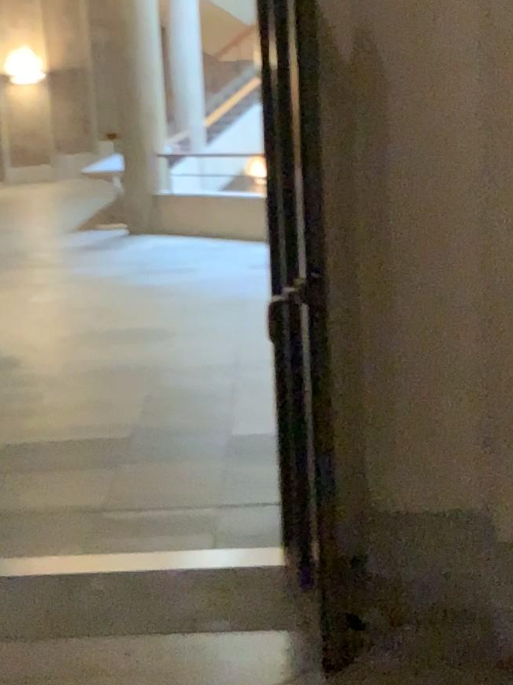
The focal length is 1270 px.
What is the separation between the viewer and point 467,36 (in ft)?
10.7

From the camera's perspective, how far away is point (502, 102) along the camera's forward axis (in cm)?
323

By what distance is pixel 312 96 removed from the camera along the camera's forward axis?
326cm

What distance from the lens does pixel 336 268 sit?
11.8 ft

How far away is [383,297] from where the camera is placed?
11.7ft

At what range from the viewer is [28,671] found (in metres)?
3.51

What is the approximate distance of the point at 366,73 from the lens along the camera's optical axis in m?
3.52

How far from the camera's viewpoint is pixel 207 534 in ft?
14.8

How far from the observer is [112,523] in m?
4.64

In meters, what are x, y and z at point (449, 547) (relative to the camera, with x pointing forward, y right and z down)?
(3.69, 0.55, 0.59)
